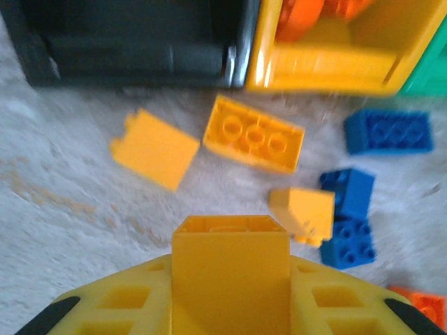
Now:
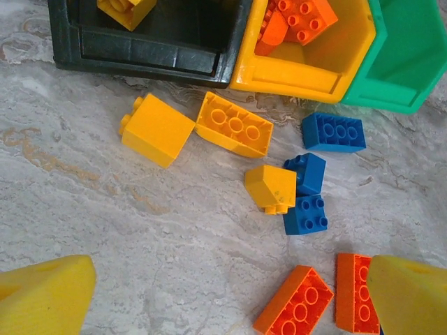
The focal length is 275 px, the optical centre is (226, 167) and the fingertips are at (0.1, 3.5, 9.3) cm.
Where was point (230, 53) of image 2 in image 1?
[242, 46]
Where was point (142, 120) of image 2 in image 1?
[135, 144]
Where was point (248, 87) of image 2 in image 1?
[270, 87]
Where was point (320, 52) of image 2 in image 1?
[372, 27]
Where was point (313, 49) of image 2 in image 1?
[363, 24]
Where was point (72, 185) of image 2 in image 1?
[65, 219]
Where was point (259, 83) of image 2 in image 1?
[284, 80]
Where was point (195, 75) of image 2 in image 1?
[199, 79]
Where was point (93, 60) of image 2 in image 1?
[72, 76]
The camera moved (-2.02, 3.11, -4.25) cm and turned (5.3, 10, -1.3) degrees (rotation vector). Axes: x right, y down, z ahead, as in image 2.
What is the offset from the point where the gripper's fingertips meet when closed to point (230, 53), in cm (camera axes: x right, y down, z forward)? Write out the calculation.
In image 1: (242, 46)
Lens distortion: small
Without the rotation = (242, 46) rotated by (-5.3, -10, 1.3) degrees = (196, 75)
Disparity in x = 196 − 230 = -34 px
Pixels from centre = 196 − 226 = -30 px
Depth = (focal length × move right − pixels from centre × move ahead) / disparity = (275 × (-2.02) − (-30) × (-4.25)) / (-34) = (-555.5 − 127.5) / (-34) = -683 / (-34) = 20.1 cm
Right of the camera = (x − centre x) × depth / focal length = (230 − 226) × 20.1 / 275 = 0.3 cm
Down from the camera = (y − centre y) × depth / focal length = (53 − 167) × 20.1 / 275 = -8.3 cm
Offset = (right, down, depth) − fingertips = (0.3, -8.3, 20.1) − (0.1, 3.5, 9.3) = (0.2, -11.8, 10.8) cm
Between the fingers? no
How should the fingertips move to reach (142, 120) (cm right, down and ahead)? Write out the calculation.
In image 1: (135, 144)
Lens distortion: small
Without the rotation = (135, 144) rotated by (-5.3, -10, 1.3) degrees = (79, 166)
Disparity in x = 79 − 142 = -63 px
Pixels from centre = 79 − 226 = -147 px
Depth = (focal length × move right − pixels from centre × move ahead) / disparity = (275 × (-2.02) − (-147) × (-4.25)) / (-63) = (-555.5 − 624.75) / (-63) = -1180.25 / (-63) = 18.7 cm
Right of the camera = (x − centre x) × depth / focal length = (142 − 226) × 18.7 / 275 = -5.7 cm
Down from the camera = (y − centre y) × depth / focal length = (120 − 167) × 18.7 / 275 = -3.2 cm
Offset = (right, down, depth) − fingertips = (-5.7, -3.2, 18.7) − (0.1, 3.5, 9.3) = (-5.8, -6.7, 9.4) cm
Between the fingers? no
